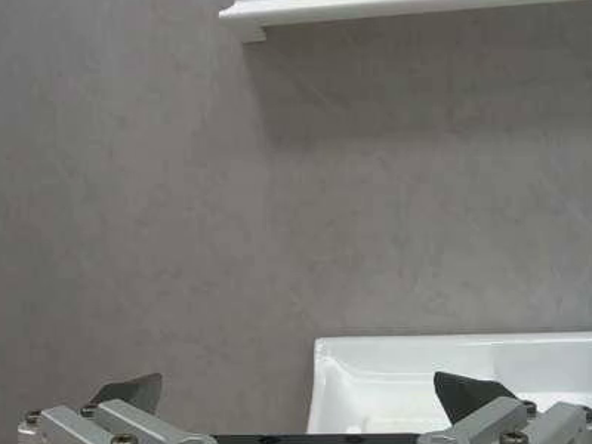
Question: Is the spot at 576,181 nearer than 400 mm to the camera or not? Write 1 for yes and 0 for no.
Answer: 0

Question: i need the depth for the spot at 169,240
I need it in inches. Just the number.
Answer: 29.0

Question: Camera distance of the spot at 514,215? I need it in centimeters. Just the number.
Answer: 69.9

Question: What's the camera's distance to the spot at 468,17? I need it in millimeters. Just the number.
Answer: 670

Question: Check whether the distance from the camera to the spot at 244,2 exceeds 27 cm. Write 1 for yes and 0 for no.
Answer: 1

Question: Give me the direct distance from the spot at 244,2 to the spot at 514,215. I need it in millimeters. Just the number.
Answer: 391

